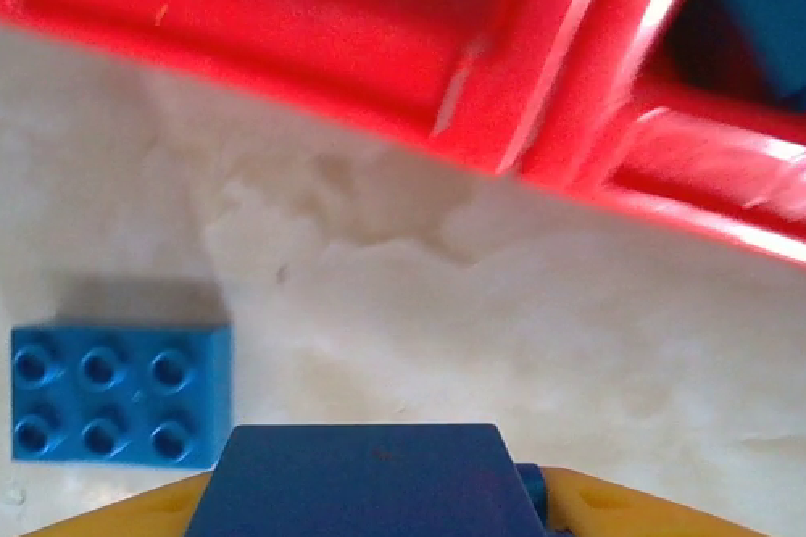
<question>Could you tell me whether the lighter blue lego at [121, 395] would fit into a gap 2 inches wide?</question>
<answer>yep</answer>
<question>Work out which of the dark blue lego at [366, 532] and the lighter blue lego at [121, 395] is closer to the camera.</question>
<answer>dark blue lego</answer>
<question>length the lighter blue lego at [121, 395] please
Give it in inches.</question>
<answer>2.0</answer>
